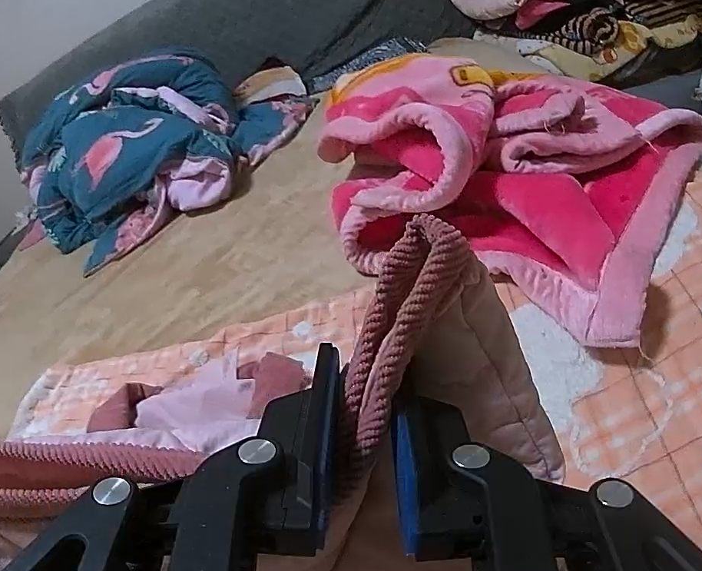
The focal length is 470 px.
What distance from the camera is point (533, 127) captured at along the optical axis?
0.491 meters

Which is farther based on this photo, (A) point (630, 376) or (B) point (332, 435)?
(A) point (630, 376)

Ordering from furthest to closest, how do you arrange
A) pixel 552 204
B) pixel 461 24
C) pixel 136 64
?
pixel 461 24 > pixel 136 64 > pixel 552 204

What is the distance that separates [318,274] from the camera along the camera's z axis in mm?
608

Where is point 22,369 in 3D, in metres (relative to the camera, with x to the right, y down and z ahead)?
(-0.625, 0.173, 0.732)

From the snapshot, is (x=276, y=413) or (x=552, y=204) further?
(x=552, y=204)

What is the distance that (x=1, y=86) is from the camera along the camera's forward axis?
1.795 meters

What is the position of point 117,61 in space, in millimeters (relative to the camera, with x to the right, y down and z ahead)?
(-973, -901, 1613)

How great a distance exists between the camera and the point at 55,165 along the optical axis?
1216mm

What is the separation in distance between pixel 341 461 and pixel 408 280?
0.042 meters

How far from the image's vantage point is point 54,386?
0.608 metres

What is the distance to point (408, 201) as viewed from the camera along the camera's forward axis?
0.498 m

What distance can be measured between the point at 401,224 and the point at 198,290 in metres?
0.335

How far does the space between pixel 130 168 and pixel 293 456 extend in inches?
41.74

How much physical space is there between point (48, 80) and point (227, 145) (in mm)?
1414

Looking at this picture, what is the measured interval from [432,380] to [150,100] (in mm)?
1301

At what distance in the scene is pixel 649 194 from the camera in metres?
0.433

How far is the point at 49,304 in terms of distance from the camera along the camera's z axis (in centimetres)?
94.2

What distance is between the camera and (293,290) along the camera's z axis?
600mm

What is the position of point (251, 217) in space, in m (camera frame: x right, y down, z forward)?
(-0.184, -0.123, 0.850)

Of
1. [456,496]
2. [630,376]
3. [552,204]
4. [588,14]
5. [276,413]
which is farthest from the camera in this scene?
[588,14]

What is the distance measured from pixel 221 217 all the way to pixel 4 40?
200.6 centimetres

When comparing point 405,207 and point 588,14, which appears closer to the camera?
point 405,207
